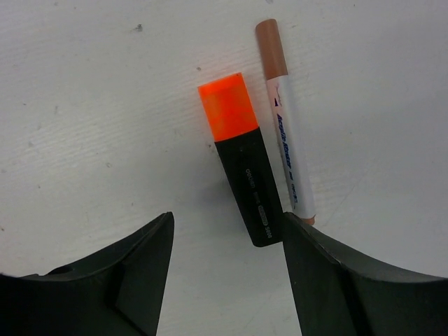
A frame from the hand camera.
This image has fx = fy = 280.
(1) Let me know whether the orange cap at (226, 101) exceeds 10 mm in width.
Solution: Yes.
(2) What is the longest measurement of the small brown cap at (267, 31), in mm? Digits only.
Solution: 31
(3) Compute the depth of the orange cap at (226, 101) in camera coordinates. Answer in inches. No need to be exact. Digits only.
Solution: 6
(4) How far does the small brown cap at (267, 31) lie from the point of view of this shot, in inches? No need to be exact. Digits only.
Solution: 6
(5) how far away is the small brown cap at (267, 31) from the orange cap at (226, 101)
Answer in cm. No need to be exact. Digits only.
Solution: 5
